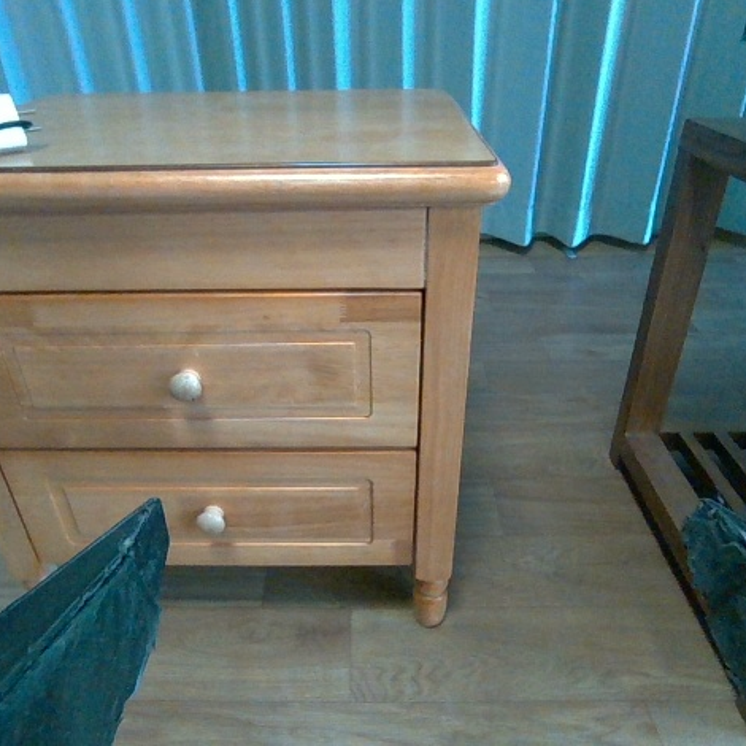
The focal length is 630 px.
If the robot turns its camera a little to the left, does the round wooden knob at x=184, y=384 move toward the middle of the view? Yes
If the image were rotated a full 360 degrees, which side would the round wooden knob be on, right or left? Left
